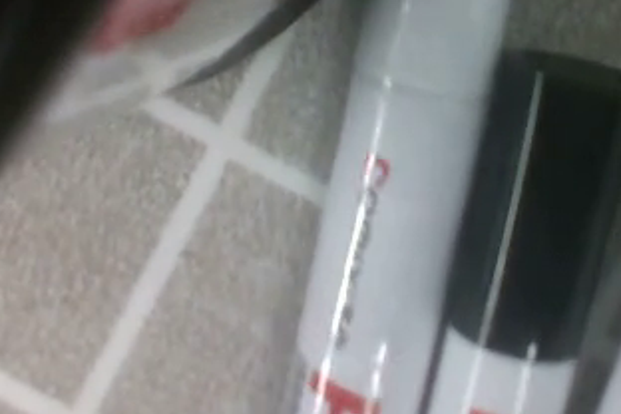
How much jaw opening does the cap located at (564, 118) require? Answer: My estimate is 1.5 centimeters.
The cap located at (564, 118) — real length? Answer: It's 3.1 centimeters long.
